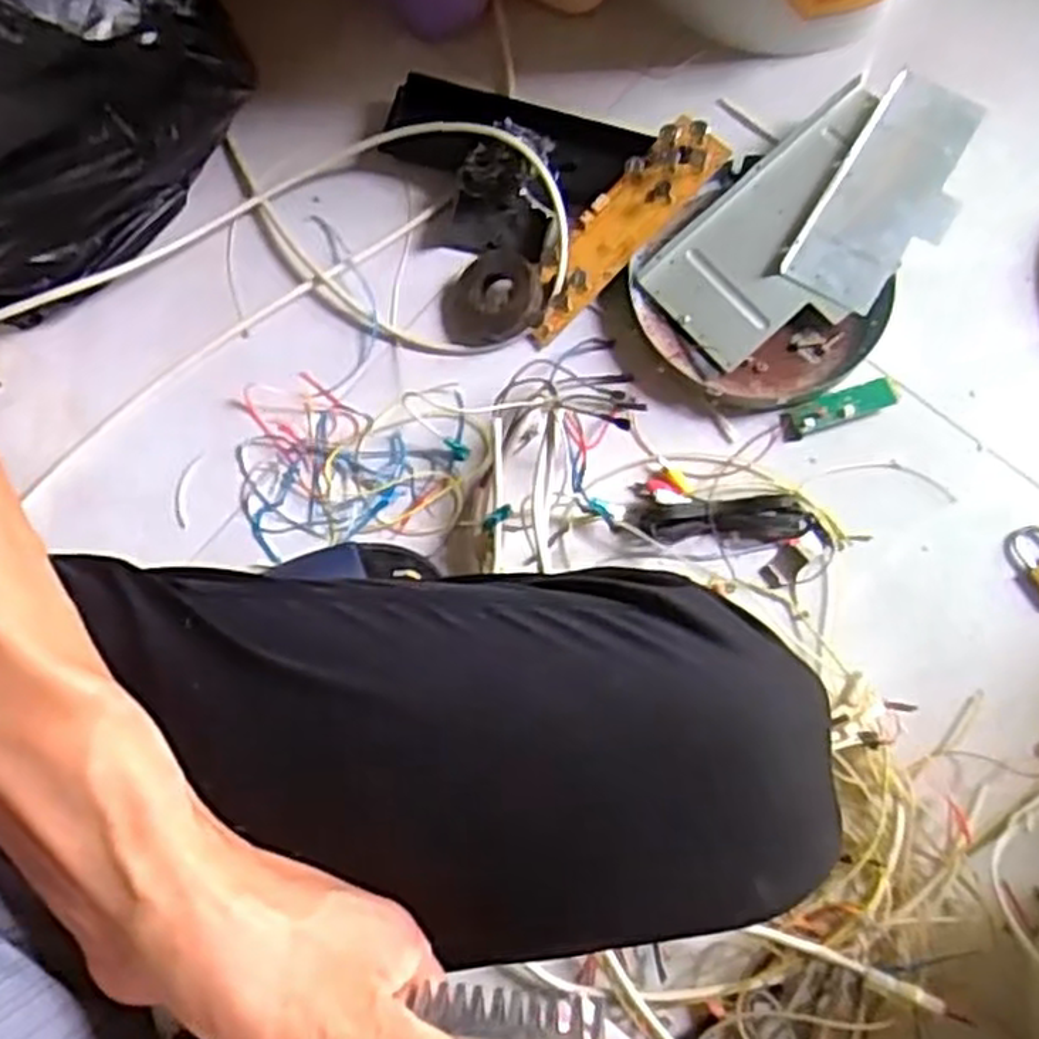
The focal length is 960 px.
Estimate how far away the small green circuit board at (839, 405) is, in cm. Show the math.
Edges: (781, 427), (895, 389)
Real size ≈ 9.2 cm
Size in the image = √((895 − 781)² + (427 − 389)²) = 120 px
Distance = focal length × real size / size in the image = 960 × 9.2 / 120 = 73.6 cm
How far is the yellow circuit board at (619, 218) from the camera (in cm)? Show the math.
Edges: (716, 137), (532, 337)
Real size ≈ 21.2 cm
Size in the image = √((716 − 532)² + (337 − 137)²) = 272 px
Distance = focal length × real size / size in the image = 960 × 21.2 / 272 = 74.8 cm
